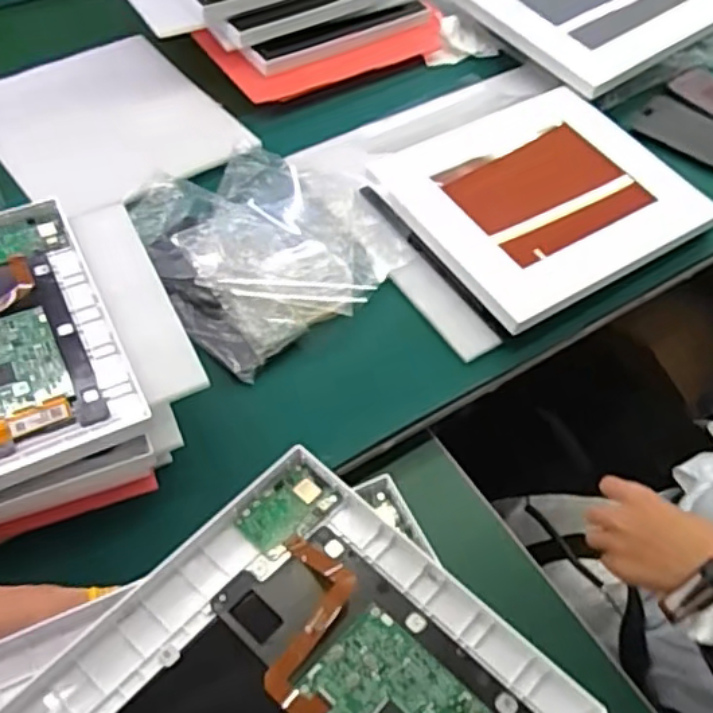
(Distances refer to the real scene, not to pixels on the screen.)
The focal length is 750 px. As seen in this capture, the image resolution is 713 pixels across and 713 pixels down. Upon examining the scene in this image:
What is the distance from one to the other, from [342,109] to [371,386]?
45.7 cm

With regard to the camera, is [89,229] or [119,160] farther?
[119,160]

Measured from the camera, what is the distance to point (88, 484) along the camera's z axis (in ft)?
1.880

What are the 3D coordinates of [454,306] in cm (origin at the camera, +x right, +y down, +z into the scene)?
(9.9, -5.1, 76.1)

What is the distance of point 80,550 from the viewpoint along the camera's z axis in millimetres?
617

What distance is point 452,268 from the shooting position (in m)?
0.769

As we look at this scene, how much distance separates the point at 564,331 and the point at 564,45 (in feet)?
1.628

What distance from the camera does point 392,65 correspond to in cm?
103.3

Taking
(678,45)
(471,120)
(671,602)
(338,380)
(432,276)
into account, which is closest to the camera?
(671,602)

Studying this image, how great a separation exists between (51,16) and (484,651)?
1.152 m

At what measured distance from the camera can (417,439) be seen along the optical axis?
0.713 m

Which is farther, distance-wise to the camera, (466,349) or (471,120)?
(471,120)

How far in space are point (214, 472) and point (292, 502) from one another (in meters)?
0.171

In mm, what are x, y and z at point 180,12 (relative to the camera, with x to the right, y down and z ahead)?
(-220, -430, 950)

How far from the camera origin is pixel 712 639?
53.4 centimetres

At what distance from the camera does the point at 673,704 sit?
694 millimetres

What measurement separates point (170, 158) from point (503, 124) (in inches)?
16.22

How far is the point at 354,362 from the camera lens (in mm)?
717

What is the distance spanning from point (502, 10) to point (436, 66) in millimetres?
125

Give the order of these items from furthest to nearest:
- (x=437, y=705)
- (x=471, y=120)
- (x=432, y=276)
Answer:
(x=471, y=120) > (x=432, y=276) > (x=437, y=705)

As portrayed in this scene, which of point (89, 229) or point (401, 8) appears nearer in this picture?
point (89, 229)

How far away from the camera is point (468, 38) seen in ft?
3.454

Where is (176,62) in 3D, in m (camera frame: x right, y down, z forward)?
(-0.238, -0.388, 1.001)
